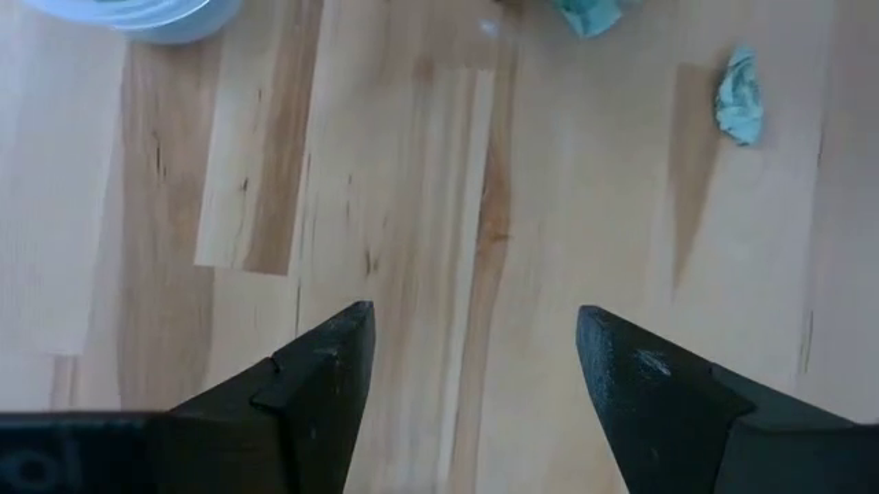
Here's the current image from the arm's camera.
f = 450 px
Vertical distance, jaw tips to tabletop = 4.2 in
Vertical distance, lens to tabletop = 8.4 in
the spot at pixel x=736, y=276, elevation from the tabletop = 0.0 in
